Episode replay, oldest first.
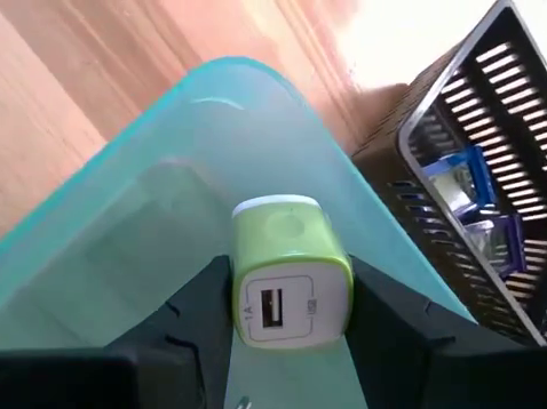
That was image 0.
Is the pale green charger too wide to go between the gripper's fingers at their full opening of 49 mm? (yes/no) no
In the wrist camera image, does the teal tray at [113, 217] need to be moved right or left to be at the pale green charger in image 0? right
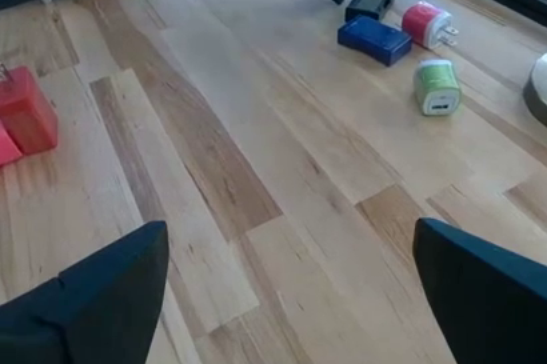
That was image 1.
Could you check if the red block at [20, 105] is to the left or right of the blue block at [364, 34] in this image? left
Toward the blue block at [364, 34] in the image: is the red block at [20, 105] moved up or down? up
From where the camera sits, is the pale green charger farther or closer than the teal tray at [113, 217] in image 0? closer
